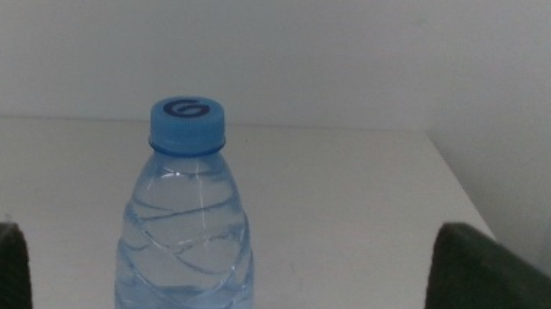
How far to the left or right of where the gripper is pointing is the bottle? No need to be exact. 1cm left, roughly.
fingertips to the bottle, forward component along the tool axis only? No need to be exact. Close to 13cm.
